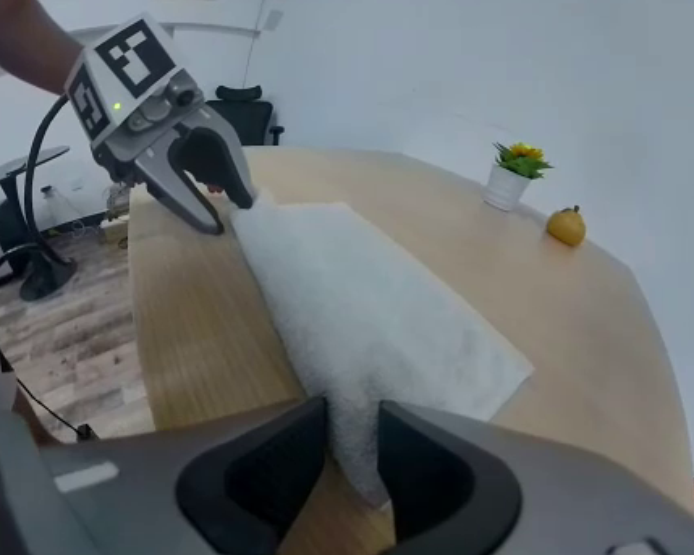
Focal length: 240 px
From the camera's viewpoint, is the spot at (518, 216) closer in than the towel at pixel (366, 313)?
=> No.
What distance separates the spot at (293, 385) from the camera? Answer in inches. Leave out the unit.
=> 4.9
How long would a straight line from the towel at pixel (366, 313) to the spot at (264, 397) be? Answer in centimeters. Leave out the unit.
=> 8.1
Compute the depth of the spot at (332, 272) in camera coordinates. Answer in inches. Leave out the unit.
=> 8.0
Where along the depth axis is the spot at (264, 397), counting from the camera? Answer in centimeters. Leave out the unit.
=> 11.6
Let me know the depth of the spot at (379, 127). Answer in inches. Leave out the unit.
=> 43.0
